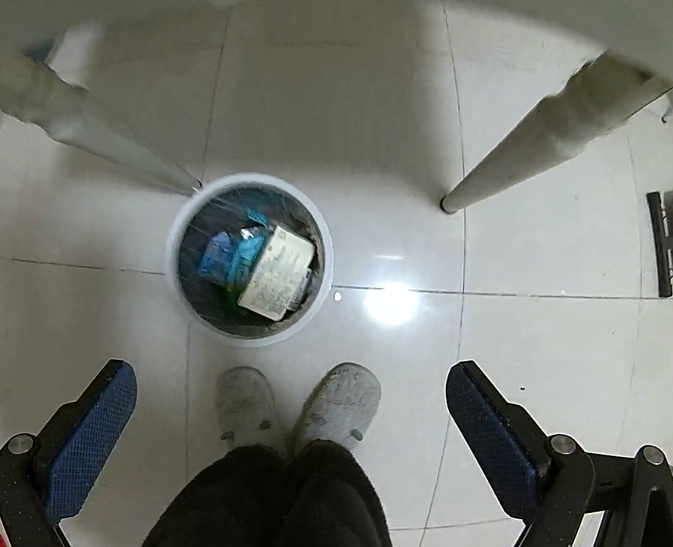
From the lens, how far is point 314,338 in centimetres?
76.1

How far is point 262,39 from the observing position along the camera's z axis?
0.789m

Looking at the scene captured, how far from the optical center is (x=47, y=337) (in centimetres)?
74.3

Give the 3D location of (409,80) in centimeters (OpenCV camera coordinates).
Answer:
(18.3, -44.6, 78.4)

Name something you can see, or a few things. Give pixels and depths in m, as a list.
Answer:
- printed box [277,280]: 0.571 m

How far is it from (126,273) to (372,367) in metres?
0.583

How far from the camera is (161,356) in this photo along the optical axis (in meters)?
0.751

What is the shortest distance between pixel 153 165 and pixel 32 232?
557mm

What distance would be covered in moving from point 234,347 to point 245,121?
502mm

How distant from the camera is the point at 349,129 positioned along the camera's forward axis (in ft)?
2.547

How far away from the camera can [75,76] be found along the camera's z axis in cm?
78.5

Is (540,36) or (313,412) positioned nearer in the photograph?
(313,412)

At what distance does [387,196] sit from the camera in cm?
77.1

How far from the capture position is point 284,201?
54.8cm

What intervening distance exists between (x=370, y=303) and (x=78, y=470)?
2.333 ft

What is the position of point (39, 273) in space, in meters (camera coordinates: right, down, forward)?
(-0.766, 0.010, 0.749)
